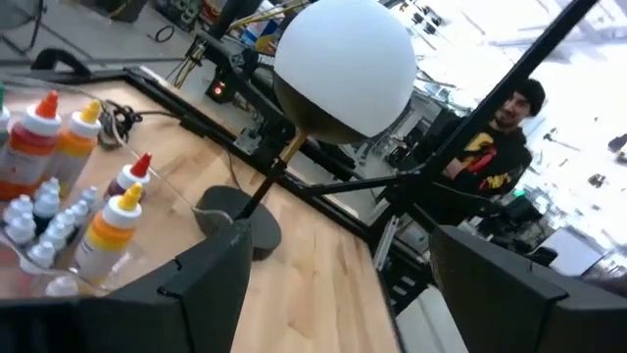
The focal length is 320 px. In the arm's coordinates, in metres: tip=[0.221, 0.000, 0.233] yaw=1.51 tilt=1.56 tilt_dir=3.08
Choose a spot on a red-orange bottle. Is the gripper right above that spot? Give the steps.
Red-orange bottle: at (33, 136)
Going straight down, the gripper lands: below the image
Offset right in the image ≈ -0.219 m
Offset up in the image ≈ 0.201 m
Image right, in the arm's axes = (cos(yaw), sin(yaw)) = (cos(1.51), sin(1.51)) = (0.061, 0.998)
Image up, in the arm's axes = (-sin(yaw), cos(yaw)) = (-0.998, 0.061)
Move = offset right × image right + offset up × image up = -0.219 × (0.061, 0.998) + 0.201 × (-0.998, 0.061) = (-0.214, -0.206) m
New position = tip + move = (0.221, 0.000) + (-0.214, -0.206) = (0.007, -0.206) m
Distance to move = √((-0.214)² + (-0.206)²) = 0.297 m
Lined up (within 0.02 m)? 0.297 ≥ 0.02, so no
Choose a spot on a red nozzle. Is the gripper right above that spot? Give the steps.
Red nozzle: at (138, 172)
Going straight down, the gripper lands: below the image
Offset right in the image ≈ -0.120 m
Offset up in the image ≈ 0.202 m
Image right, in the arm's axes = (cos(yaw), sin(yaw)) = (cos(1.51), sin(1.51)) = (0.061, 0.998)
Image up, in the arm's axes = (-sin(yaw), cos(yaw)) = (-0.998, 0.061)
Move = offset right × image right + offset up × image up = -0.120 × (0.061, 0.998) + 0.202 × (-0.998, 0.061) = (-0.209, -0.107) m
New position = tip + move = (0.221, 0.000) + (-0.209, -0.107) = (0.012, -0.107) m
Distance to move = √((-0.209)² + (-0.107)²) = 0.235 m
Lined up (within 0.02 m)? 0.235 ≥ 0.02, so no
